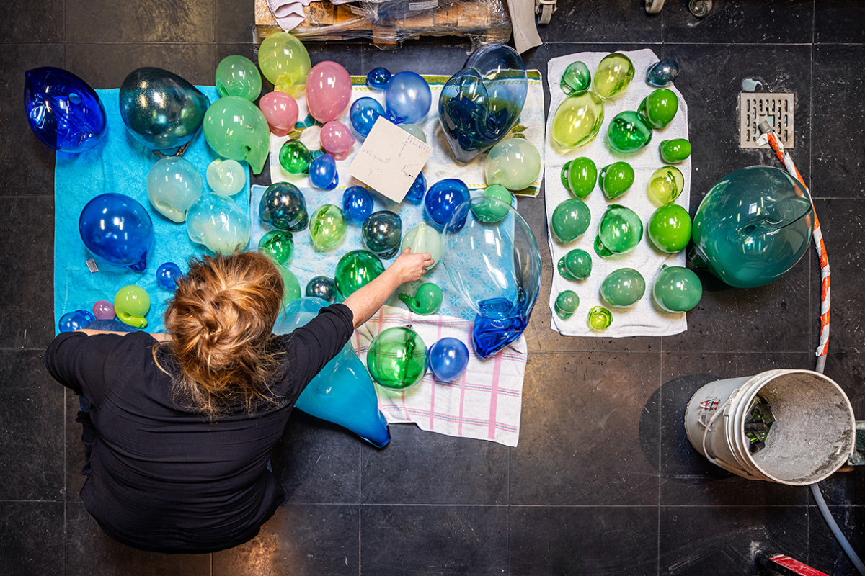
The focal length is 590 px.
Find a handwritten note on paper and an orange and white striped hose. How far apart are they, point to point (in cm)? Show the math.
Handwritten note on paper: at (390, 160), depth: about 181.8 cm
Orange and white striped hose: at (817, 245), depth: about 192.8 cm
Difference in the image plane: about 140.0 cm
Depth difference = 192.8 - 181.8 = 11.0 cm
Distance = sqrt(difference in the image plane^2 + depth difference^2) = sqrt(140.0^2 + 11.0^2) = 140.4 cm
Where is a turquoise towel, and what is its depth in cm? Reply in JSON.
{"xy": [130, 181], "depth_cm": 190.2}
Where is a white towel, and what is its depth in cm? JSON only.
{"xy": [597, 204], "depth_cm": 191.2}
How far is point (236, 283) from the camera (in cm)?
121.3
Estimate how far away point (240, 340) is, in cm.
120.5
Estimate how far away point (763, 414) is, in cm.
178.8
